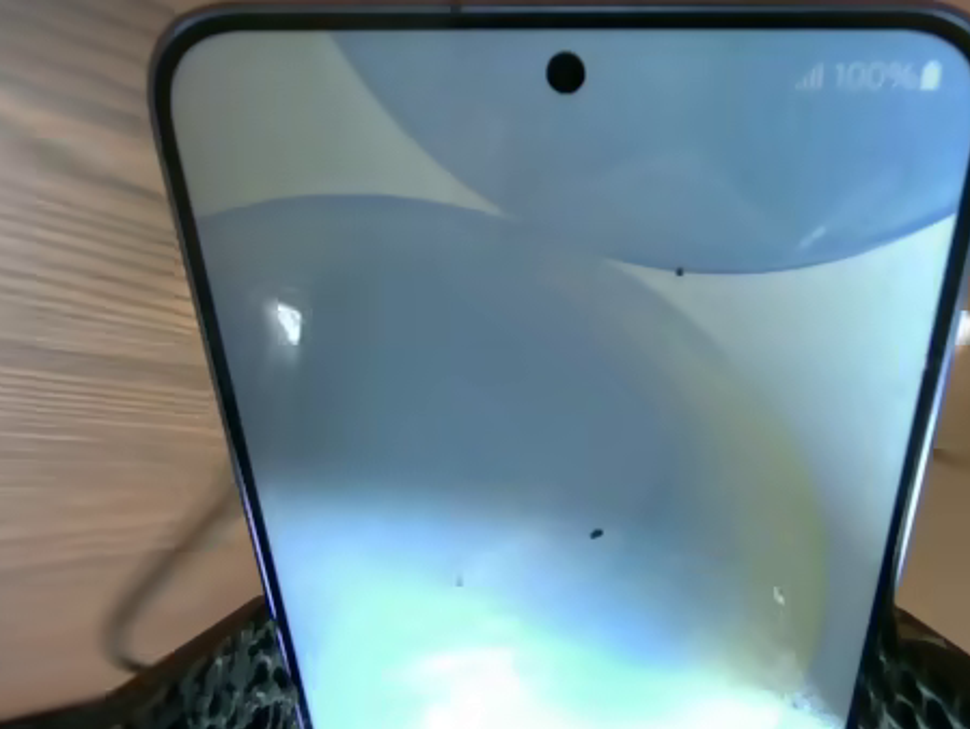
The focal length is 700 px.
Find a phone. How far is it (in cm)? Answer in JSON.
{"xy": [576, 234], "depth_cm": 6.5}
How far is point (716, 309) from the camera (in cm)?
6.8
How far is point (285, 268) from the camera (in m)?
0.067
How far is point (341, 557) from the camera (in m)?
0.080
